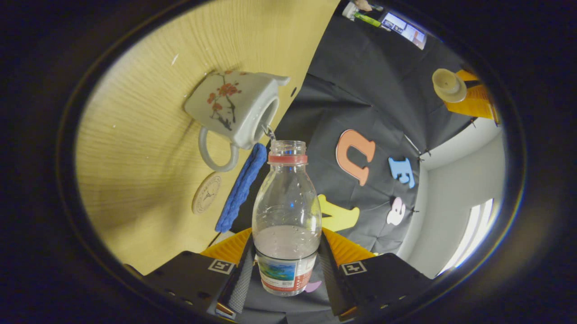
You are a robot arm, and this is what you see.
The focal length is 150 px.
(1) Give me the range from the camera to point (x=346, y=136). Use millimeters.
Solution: About 908 mm.
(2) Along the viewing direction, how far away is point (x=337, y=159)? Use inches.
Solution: 33.5 in, roughly.
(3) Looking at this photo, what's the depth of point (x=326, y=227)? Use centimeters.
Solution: Depth: 71.6 cm.
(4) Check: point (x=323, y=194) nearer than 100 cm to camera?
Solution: Yes
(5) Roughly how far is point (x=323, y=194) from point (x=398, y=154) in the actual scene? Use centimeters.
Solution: That's roughly 93.7 cm.
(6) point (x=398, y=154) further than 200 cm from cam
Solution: No
